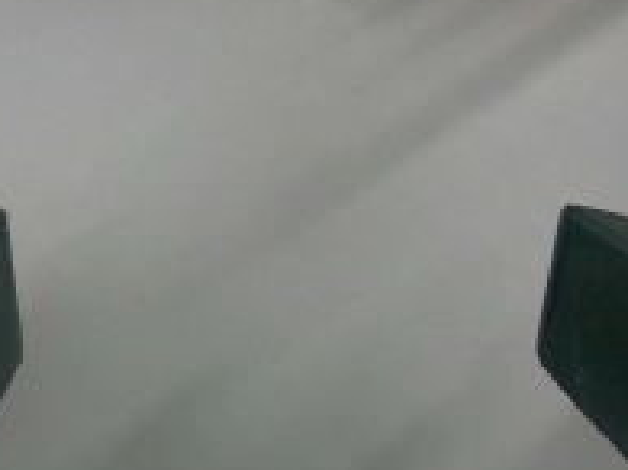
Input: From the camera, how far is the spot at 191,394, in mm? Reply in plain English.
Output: Along the camera's viewing axis, the spot at 191,394 is 124 mm out.
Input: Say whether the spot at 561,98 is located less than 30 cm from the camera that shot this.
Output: Yes
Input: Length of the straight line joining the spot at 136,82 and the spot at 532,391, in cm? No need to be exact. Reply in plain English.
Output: As the crow flies, the spot at 136,82 to the spot at 532,391 is 11 cm.
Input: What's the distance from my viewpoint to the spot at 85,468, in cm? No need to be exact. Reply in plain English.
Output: From where the picture was taken, the spot at 85,468 is about 11 cm away.
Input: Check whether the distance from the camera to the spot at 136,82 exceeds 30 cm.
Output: No
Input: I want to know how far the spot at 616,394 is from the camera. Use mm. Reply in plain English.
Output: From the lens, the spot at 616,394 is about 92 mm away.
